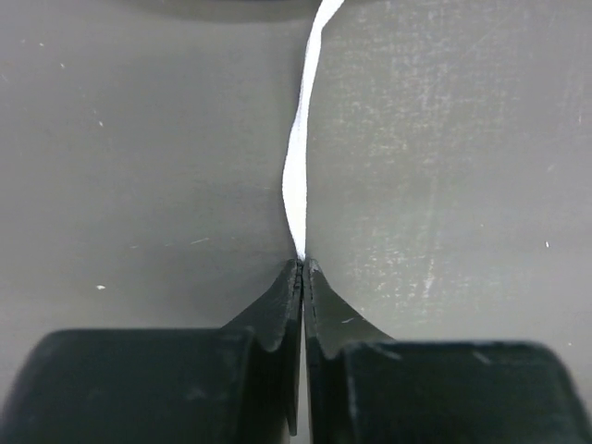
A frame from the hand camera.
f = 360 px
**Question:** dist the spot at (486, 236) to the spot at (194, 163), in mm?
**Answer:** Approximately 122 millimeters.

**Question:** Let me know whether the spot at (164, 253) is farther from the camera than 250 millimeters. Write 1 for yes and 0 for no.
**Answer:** 0

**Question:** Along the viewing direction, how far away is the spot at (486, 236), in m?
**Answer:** Approximately 0.149 meters.

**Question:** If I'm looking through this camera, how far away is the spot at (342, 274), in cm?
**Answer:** Approximately 15.2 centimeters.

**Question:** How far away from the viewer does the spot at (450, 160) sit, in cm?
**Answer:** Approximately 14.1 centimeters.

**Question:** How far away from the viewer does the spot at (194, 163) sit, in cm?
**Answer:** Approximately 13.9 centimeters.

